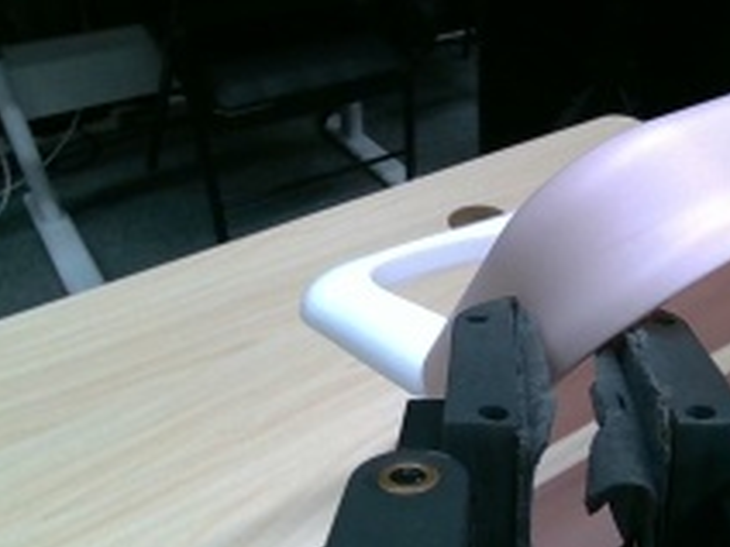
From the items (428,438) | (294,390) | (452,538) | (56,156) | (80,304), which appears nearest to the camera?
(452,538)

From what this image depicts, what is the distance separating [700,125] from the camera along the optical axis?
8.9 cm

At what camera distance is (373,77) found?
4.691ft

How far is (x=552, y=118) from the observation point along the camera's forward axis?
1.531 metres

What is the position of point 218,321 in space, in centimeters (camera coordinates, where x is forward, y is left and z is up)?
(51.5, 9.3, -3.3)

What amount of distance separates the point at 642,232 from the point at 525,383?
0.077 feet

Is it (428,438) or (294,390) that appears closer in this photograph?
(428,438)

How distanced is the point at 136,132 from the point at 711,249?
2151 mm

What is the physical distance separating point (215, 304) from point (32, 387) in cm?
11.7

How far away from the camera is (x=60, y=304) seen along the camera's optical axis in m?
0.541

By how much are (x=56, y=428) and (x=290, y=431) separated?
0.130 m

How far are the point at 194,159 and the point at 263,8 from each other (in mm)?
710

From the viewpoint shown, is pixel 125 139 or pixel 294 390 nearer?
pixel 294 390

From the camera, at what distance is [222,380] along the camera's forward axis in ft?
1.535

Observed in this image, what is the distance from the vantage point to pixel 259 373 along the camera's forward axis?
471mm

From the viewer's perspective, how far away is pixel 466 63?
8.210 ft

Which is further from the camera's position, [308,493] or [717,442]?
[308,493]

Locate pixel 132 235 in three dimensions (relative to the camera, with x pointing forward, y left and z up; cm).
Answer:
(178.1, 50.0, 7.9)

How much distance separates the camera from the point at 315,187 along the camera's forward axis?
74.54 inches

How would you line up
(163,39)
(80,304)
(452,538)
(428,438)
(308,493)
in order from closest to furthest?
(452,538) → (428,438) → (308,493) → (80,304) → (163,39)

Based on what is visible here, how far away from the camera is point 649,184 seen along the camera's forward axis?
8.6 cm

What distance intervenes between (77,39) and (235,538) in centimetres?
157.0

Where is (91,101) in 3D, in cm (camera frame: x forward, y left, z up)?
(174.1, 56.5, 36.0)
